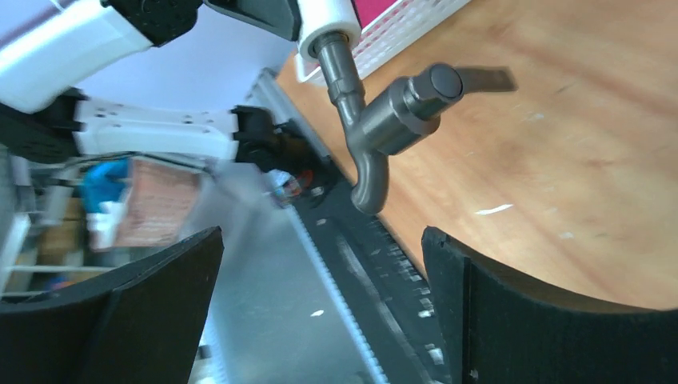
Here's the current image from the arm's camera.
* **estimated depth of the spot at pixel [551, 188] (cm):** 34
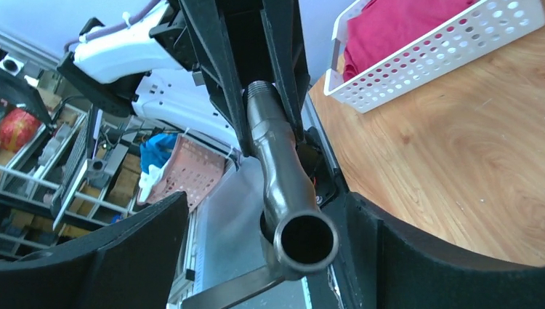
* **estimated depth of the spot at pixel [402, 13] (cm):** 47
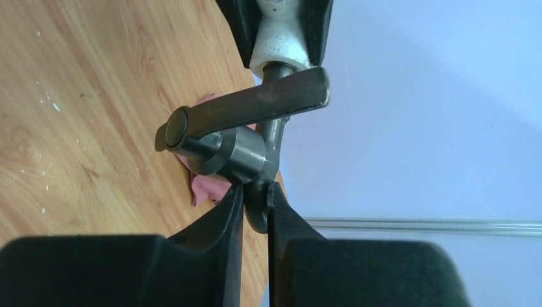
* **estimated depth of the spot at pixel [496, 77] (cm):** 59
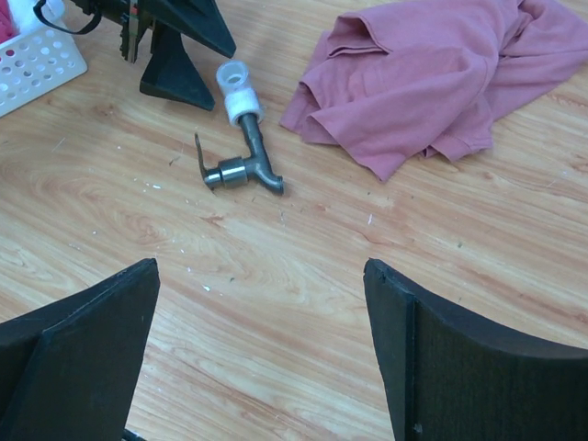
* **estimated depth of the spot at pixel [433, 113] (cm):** 39
